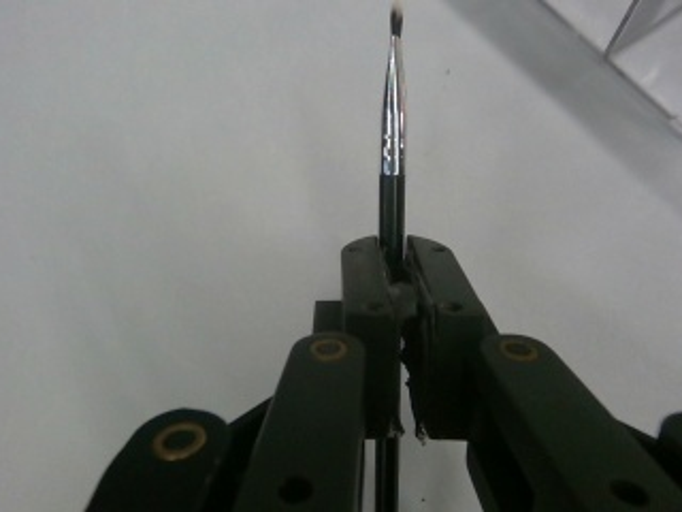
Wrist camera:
<question>Let me check the distance from the surface at (177,225) to the surface at (446,474).
a) 64 mm
b) 122 mm</question>
<answer>b) 122 mm</answer>
<question>Let me check the distance from the surface at (84,122) to the surface at (73,259).
a) 40 mm
b) 59 mm
c) 87 mm
d) 127 mm</question>
<answer>b) 59 mm</answer>
<question>Let me check the distance from the surface at (47,222) to the surface at (9,120).
a) 56 mm
b) 94 mm
c) 160 mm</question>
<answer>a) 56 mm</answer>
<question>What's the z-distance of the surface at (47,222) from the camera?
a) 179 mm
b) 756 mm
c) 87 mm
d) 368 mm</question>
<answer>a) 179 mm</answer>
<question>For this image, determine the depth of the surface at (73,259).
a) 172 mm
b) 89 mm</question>
<answer>a) 172 mm</answer>
<question>i need the depth for the surface at (9,120)
a) 131 mm
b) 296 mm
c) 197 mm
d) 87 mm</question>
<answer>c) 197 mm</answer>
<question>whats closer to the camera the surface at (301,301) or the surface at (84,122)
a) the surface at (301,301)
b) the surface at (84,122)</question>
<answer>a) the surface at (301,301)</answer>
